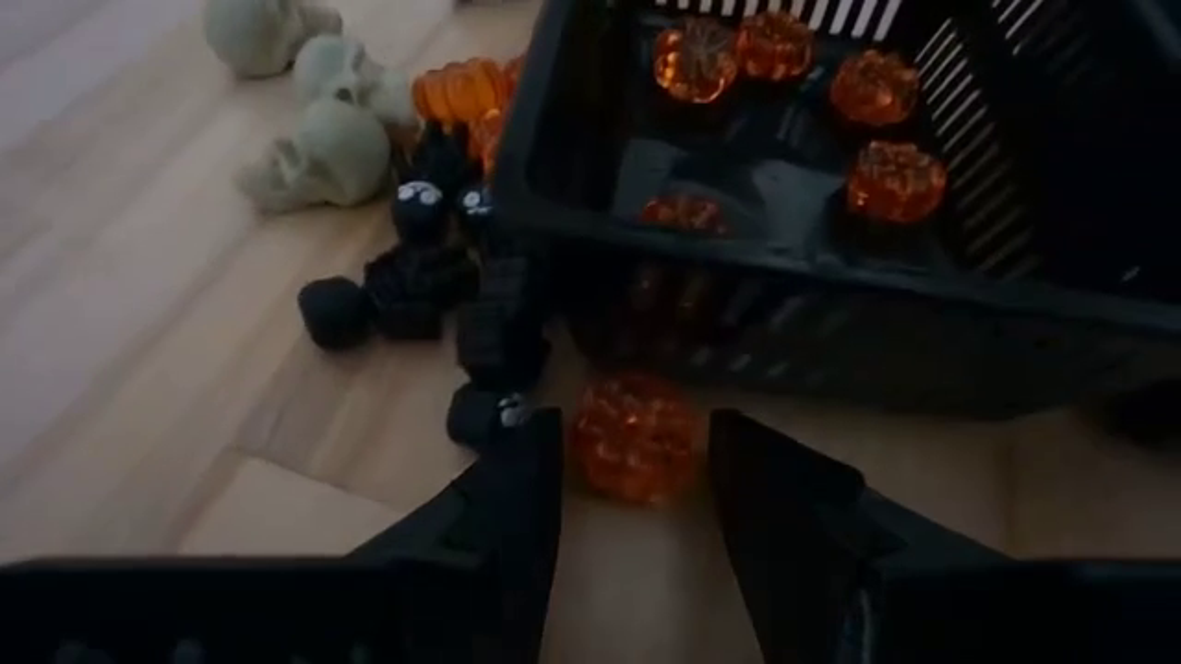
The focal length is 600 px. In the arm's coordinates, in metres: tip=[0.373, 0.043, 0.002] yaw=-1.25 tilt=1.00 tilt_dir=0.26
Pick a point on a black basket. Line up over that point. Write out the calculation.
Black basket: pixel (812, 314)
Where the gripper would land: (650, 441)
Gap right in the image ≈ 0.020 m
Gap up in the image ≈ 0.005 m
Image right, in the arm's axes = (cos(yaw), sin(yaw)) = (cos(-1.25), sin(-1.25)) = (0.315, -0.949)
Image up, in the arm's axes = (-sin(yaw), cos(yaw)) = (0.949, 0.315)
Move = gap right · image right + gap up · image up = 0.020 · (0.315, -0.949) + 0.005 · (0.949, 0.315) = (0.011, -0.017) m
Goal = tip + move = (0.373, 0.043) + (0.011, -0.017) = (0.384, 0.026) m
Length of the move = √(0.011² + (-0.017)²) = 0.02025 m
Already lined up (within 0.02 m)? 0.02025 ≥ 0.02, so no
